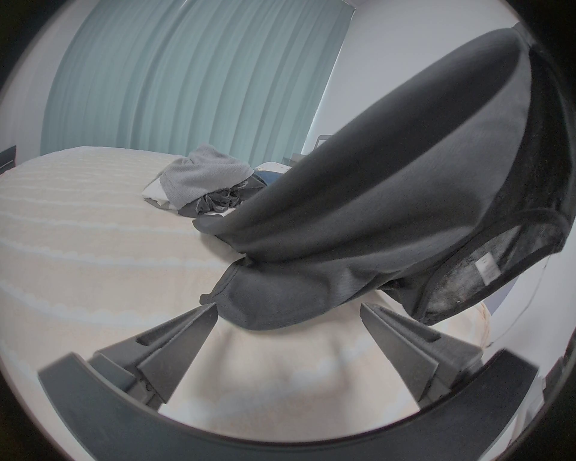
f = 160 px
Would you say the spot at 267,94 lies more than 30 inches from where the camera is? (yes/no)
Yes.
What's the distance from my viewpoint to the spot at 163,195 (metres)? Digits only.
0.237
